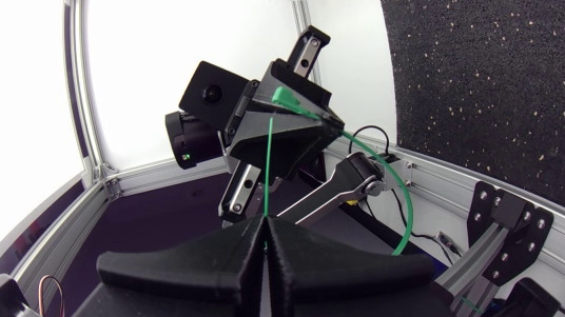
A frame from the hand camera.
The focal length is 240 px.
**Question:** Checking: how far is the spot at pixel (205, 171) from my camera right now? In centimeters, please.
**Answer:** 71.0

**Question:** Order the spot at pixel (141, 114) and the spot at pixel (425, 93) by distance to the camera: which is closest?
**Answer:** spot at pixel (425, 93)

**Question:** Report the point-to-point distance between the spot at pixel (454, 194) and the spot at pixel (368, 295). In centimeters, please.
**Answer:** 41.8

**Question:** The spot at pixel (99, 299) is how far from the camera? In centimeters, please.
**Answer:** 3.1

**Question:** What's the z-distance of the spot at pixel (454, 194) from the camera? In centimeters, please.
**Answer:** 34.1

**Question:** how far the spot at pixel (425, 93) from the spot at pixel (141, 114)
In centimeters, please.
**Answer:** 74.5

